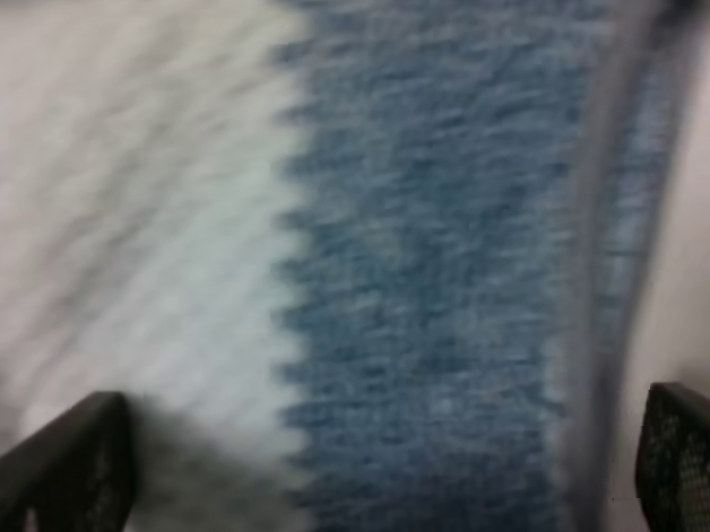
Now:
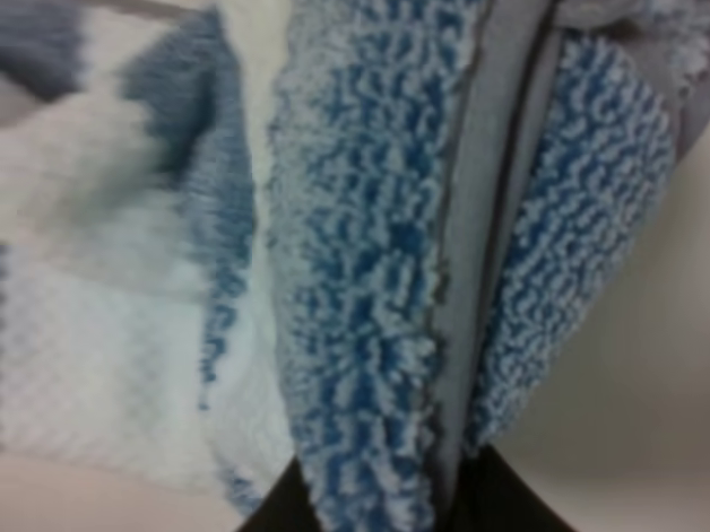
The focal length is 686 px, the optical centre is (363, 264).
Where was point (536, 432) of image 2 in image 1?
out of view
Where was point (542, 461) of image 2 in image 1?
out of view
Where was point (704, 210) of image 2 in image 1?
out of view
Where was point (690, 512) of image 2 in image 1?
out of view
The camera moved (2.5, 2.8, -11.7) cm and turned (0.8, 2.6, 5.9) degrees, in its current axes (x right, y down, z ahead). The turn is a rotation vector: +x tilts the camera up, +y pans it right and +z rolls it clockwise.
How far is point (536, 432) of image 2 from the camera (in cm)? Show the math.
In image 1: out of view, so can't triangulate
Estimated depth ~ 27.7 cm
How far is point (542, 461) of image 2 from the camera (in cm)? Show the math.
In image 1: out of view, so can't triangulate
Estimated depth ~ 27.9 cm
